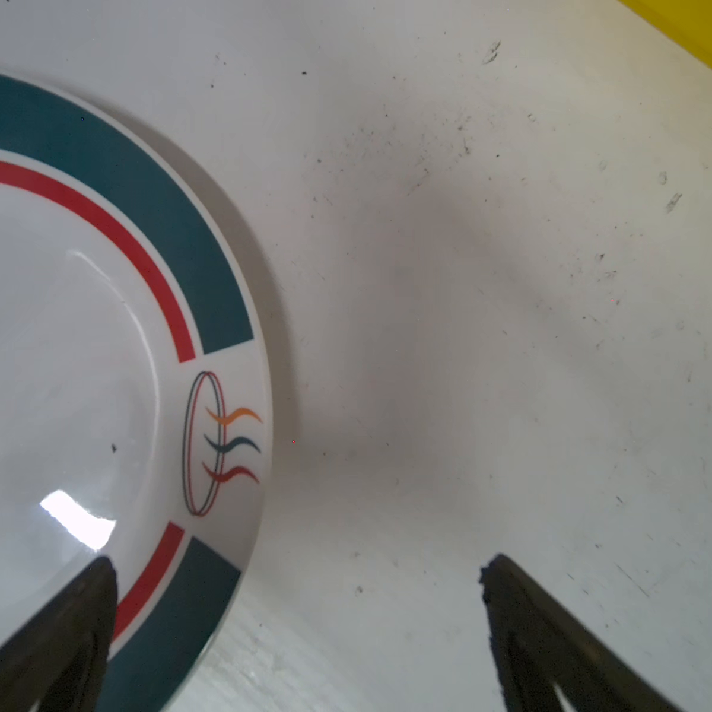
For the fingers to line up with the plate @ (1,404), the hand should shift 9.0 cm left.
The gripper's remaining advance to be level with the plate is 4.2 cm.
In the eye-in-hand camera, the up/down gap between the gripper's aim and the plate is 1.8 cm up.
